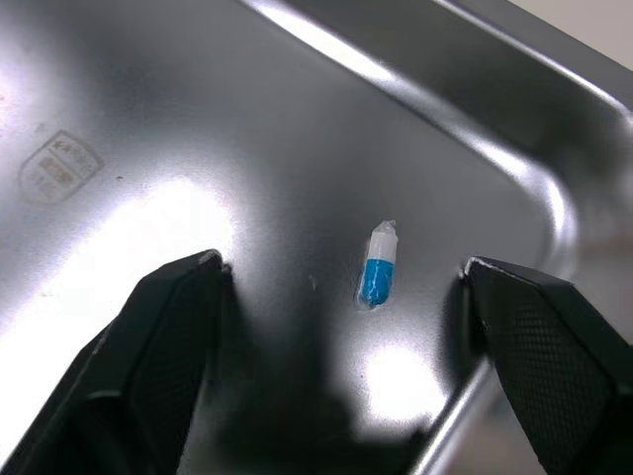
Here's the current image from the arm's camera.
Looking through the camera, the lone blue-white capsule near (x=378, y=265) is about 0.104 m away.
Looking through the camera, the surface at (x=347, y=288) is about 0.105 m away.
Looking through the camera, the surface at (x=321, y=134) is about 0.119 m away.
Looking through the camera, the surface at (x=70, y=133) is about 0.118 m away.
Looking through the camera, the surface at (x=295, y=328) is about 0.102 m away.
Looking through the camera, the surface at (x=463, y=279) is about 0.107 m away.
